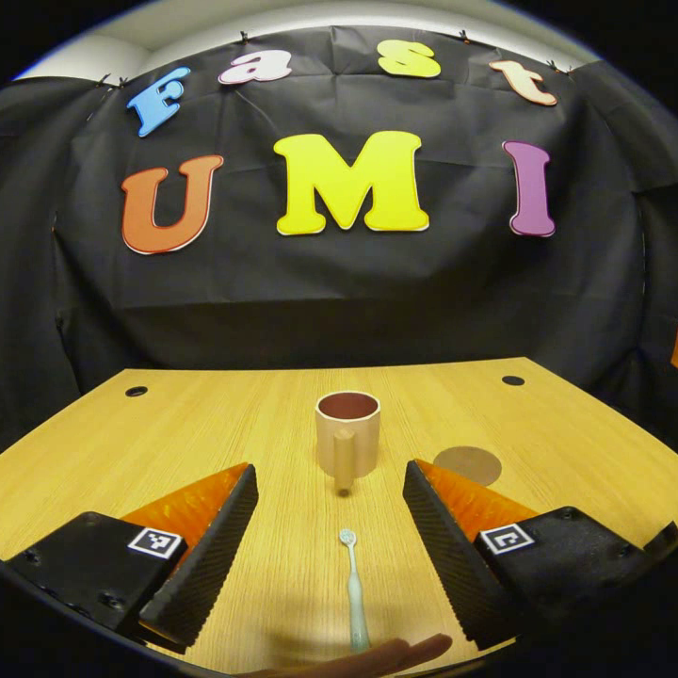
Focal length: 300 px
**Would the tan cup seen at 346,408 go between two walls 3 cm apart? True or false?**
false

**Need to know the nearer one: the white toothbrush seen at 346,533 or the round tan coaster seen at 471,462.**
white toothbrush

